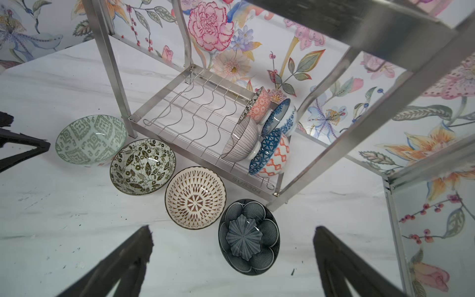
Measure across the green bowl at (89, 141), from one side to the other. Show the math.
True size ≈ 10.4 cm
Edges: (91, 115), (91, 165)
Size in pixels = 165 − 115 = 50 px
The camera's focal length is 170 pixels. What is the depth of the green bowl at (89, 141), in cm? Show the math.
Depth = focal length × true size ÷ size in pixels = 170 × 10.4 ÷ 50 = 35.4 cm
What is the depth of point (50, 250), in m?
0.273
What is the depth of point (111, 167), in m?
0.313
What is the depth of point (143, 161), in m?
0.373
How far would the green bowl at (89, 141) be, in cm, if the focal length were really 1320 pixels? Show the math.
Depth = focal length × true size ÷ size in pixels = 1320 × 10.4 ÷ 50 = 274.6 cm
